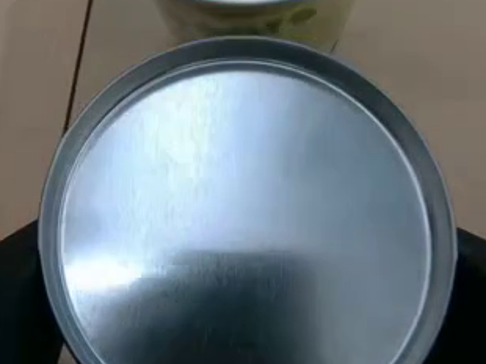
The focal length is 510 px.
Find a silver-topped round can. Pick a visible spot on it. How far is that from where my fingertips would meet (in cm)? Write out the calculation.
Where the fingertips would meet: pixel (238, 224), depth ≈ 10.9 cm
Silver-topped round can: pixel (246, 232), depth ≈ 7.8 cm
Forward = object depth - fingertip depth = 7.8 - 10.9 = -3.1 cm
Right of the fingertips ≈ -0.2 cm
Down from the fingertips ≈ -0.4 cm
Straight-line distance = sqrt(forward^2 + right^2 + down^2) = sqrt((-3.1)^2 + (-0.2)^2 + (-0.4)^2) = 3.1 cm
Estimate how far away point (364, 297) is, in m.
0.07
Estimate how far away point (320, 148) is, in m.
0.08
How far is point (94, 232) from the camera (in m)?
0.08
